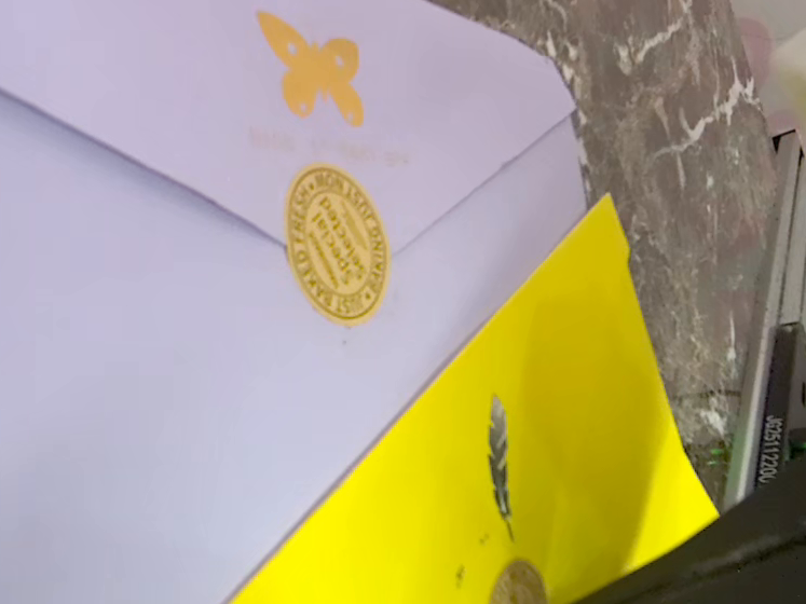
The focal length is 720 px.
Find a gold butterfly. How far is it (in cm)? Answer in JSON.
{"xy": [320, 65], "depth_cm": 12.6}
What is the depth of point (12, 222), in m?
0.08
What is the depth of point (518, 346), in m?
0.16
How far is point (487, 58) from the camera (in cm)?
17.4
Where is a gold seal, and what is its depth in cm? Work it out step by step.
Position in the image: (336, 227)
Edge pixels: (301, 172), (370, 316)
Size in the image = √((370 - 301)² + (316 - 172)²) = 160 px
True size ≈ 2.5 cm
Distance from the camera = focal length · true size / size in the image = 720 · 2.5 / 160 = 11.2 cm
